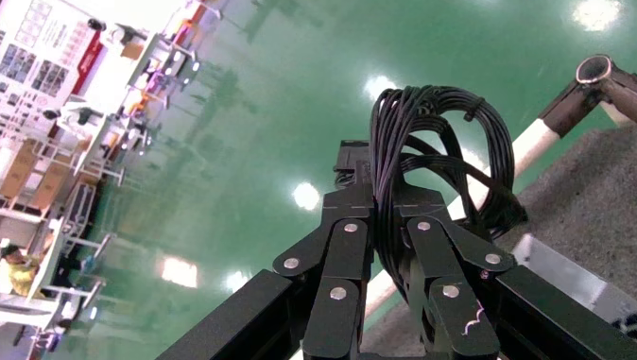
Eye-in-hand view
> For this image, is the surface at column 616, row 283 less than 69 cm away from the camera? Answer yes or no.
Yes.
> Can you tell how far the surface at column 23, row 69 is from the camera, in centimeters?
Close to 606.6 cm.
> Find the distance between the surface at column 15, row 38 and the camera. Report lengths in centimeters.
It's about 588.5 cm away.
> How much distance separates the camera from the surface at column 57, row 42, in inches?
The depth is 237.6 in.
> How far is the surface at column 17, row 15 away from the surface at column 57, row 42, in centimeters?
Around 51.2 cm.
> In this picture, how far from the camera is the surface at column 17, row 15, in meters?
About 5.768 m from the camera.
